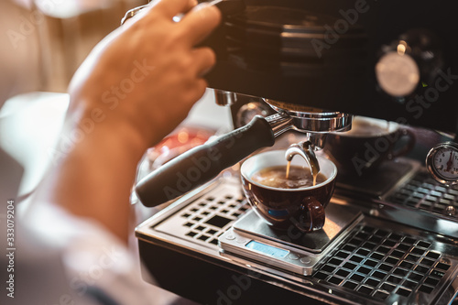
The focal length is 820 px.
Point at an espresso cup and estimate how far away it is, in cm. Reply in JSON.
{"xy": [288, 199], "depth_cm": 77.1}
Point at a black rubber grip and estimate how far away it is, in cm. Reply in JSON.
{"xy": [203, 162], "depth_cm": 70.9}
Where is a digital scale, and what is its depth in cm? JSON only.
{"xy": [288, 242], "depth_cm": 78.0}
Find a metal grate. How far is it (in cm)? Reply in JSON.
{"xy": [383, 264], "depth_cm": 76.1}
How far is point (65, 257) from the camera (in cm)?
51.6
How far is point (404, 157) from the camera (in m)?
0.910
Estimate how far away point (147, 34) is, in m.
0.627
